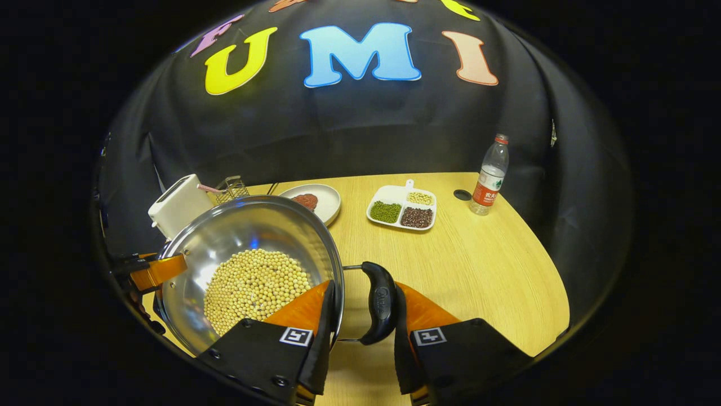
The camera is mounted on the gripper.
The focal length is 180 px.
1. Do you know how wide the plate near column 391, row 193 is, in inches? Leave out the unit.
6.6
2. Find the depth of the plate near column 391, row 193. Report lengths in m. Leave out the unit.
0.486
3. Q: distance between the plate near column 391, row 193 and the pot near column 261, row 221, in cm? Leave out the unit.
35.1
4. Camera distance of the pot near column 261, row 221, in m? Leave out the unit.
0.217
